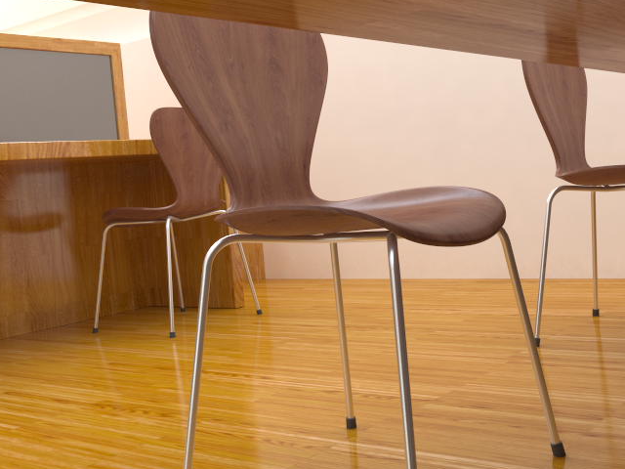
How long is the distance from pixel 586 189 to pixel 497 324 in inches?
18.4

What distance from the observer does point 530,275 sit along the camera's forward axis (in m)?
3.22

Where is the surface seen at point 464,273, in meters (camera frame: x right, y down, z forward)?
(0.58, 0.15, 3.37)

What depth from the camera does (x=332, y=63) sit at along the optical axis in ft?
11.9

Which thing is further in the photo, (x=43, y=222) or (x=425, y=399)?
(x=43, y=222)

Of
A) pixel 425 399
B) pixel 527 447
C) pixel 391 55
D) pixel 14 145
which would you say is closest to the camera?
pixel 527 447

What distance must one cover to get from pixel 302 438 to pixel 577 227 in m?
1.93

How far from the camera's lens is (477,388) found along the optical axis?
66.7 inches

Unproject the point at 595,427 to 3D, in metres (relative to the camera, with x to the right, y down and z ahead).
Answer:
(0.44, 0.30, 1.40)

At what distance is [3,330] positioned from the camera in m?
2.80

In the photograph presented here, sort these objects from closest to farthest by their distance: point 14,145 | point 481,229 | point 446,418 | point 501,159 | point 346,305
1. point 481,229
2. point 446,418
3. point 14,145
4. point 346,305
5. point 501,159

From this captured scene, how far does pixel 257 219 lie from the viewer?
41.8 inches

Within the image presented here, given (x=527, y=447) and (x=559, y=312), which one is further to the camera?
(x=559, y=312)

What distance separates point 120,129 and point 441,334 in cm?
162

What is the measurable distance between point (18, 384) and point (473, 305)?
1.38 m

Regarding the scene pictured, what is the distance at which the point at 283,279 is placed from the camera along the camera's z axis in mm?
3856

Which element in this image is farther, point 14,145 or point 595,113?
point 595,113

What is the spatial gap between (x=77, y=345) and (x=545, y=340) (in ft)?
4.39

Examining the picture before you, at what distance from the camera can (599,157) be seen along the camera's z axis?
303 cm

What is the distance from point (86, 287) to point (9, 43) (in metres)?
0.89

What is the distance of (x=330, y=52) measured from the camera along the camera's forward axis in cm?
363

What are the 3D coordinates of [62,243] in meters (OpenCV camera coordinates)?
(-0.88, 0.03, 3.00)

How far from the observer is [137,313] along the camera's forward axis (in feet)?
10.4
